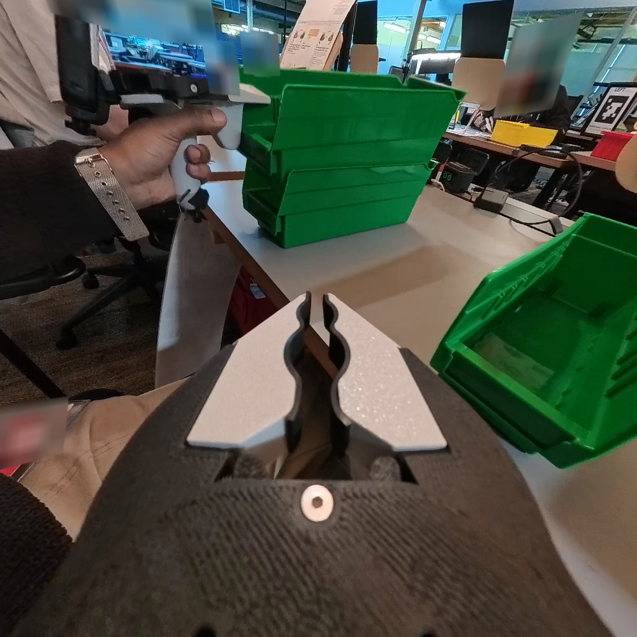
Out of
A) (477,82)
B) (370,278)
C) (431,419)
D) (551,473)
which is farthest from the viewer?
(477,82)

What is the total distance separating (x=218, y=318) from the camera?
2.841ft

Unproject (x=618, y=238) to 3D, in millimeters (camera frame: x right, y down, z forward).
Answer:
(340, -91, 303)

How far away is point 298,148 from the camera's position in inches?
11.09

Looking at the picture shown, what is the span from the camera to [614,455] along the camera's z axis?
0.201 m

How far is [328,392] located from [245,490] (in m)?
0.229

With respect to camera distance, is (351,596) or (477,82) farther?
(477,82)

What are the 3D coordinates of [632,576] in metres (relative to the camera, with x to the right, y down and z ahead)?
(0.175, 0.144, 0.149)

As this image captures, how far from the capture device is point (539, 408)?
0.161 m

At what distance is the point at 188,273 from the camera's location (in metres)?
0.669

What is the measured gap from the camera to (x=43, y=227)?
0.801ft

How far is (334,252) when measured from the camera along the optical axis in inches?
14.94

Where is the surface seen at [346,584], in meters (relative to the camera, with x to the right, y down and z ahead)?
(0.004, 0.040, 0.041)

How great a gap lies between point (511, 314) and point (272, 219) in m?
0.312

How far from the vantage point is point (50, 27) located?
1.741ft

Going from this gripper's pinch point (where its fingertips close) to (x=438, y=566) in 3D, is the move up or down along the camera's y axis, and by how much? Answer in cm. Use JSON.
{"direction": "down", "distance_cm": 5.4}

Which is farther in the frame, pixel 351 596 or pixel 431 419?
pixel 431 419

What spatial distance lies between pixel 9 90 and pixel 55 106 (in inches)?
3.14

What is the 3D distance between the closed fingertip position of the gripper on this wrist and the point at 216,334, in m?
0.807

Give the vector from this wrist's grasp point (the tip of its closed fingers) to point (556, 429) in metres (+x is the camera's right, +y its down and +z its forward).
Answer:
(0.141, 0.080, 0.005)

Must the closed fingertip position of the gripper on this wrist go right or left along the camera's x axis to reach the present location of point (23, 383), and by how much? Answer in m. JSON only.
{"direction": "left", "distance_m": 1.021}

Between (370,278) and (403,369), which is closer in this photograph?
(403,369)

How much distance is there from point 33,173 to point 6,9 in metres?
0.674

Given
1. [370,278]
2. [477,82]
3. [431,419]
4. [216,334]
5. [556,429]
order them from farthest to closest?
1. [477,82]
2. [216,334]
3. [370,278]
4. [556,429]
5. [431,419]

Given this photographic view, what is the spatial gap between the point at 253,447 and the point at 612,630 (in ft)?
0.699

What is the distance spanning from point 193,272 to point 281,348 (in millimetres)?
676

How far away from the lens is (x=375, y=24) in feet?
6.544
